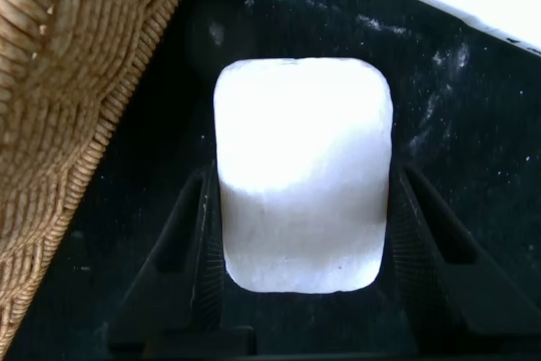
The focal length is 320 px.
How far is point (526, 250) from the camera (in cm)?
14.0
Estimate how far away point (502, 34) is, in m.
0.112
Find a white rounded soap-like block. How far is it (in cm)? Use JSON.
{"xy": [304, 108], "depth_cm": 9.9}
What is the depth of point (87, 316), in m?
0.151
